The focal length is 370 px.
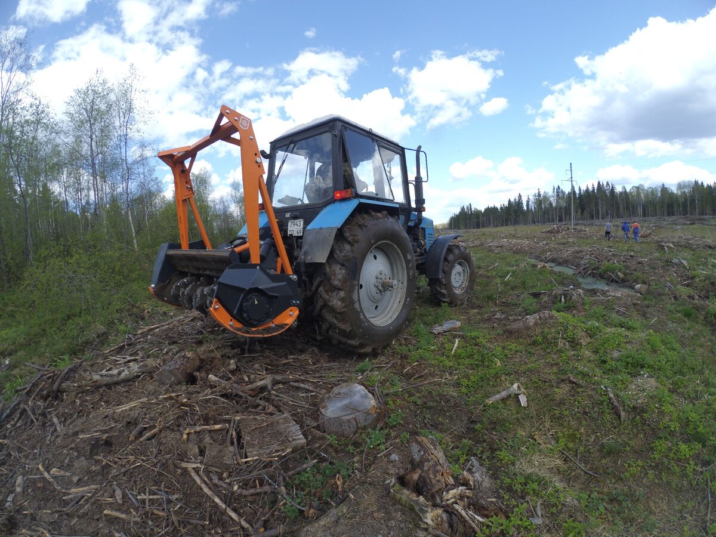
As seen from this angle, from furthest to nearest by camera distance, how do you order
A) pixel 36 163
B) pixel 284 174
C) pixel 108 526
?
1. pixel 36 163
2. pixel 284 174
3. pixel 108 526

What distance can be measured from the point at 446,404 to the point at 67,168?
20.6 m

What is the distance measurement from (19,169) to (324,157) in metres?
13.5

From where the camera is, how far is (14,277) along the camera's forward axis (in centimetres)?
1188

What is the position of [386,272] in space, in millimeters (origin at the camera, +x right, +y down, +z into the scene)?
(351, 54, 4543)

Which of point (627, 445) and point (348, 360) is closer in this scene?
point (627, 445)

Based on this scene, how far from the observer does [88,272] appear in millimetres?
8273

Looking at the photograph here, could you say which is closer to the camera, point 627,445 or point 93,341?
point 627,445

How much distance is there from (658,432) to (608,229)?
21266mm

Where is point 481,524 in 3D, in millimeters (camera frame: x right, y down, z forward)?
(684, 1420, 2078)

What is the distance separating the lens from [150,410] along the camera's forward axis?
9.37ft

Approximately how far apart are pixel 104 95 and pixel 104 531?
17989 mm

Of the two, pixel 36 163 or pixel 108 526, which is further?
pixel 36 163

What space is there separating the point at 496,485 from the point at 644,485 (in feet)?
3.46

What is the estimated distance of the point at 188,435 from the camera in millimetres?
2600

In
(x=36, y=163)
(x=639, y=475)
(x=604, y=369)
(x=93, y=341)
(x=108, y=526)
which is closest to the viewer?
(x=108, y=526)

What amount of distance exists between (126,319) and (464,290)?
6065mm

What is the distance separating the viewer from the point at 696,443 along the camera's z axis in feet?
9.35

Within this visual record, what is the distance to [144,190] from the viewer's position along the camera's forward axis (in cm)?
1666

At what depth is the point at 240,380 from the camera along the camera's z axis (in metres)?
3.28

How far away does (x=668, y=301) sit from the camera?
6363 mm

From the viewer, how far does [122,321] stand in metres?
6.63

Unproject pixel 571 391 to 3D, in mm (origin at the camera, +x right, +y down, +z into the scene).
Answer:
(1952, 1119, 3414)
